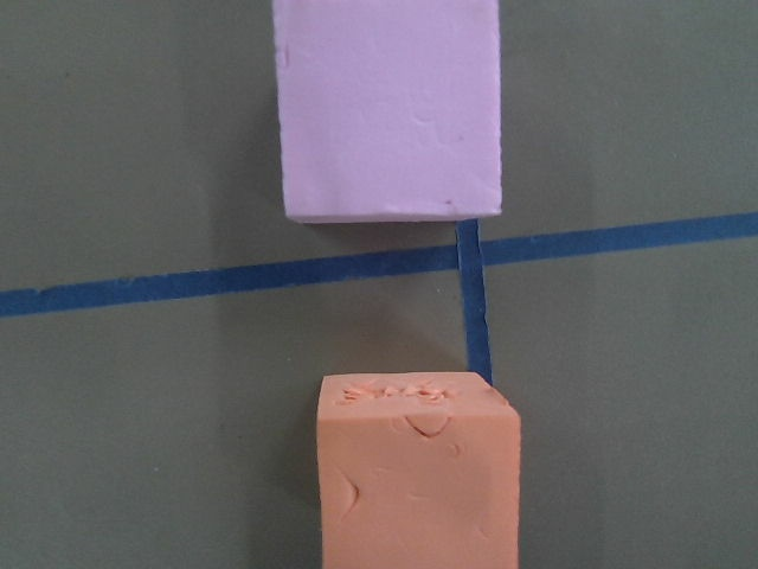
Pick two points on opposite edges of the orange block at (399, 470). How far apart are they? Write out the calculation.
True size ≈ 5.8 cm
Opposite edges: (319, 470), (519, 470)
Size in pixels = 519 - 319 = 200 px
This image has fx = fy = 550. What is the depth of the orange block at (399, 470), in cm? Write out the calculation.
Distance = focal length × true size / size in pixels = 550 × 5.8 / 200 = 15.9 cm
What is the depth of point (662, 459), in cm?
22.9
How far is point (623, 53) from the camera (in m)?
0.213
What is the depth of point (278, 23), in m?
0.146
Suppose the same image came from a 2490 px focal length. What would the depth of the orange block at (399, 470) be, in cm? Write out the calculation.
Distance = focal length × true size / size in pixels = 2490 × 5.8 / 200 = 72.2 cm
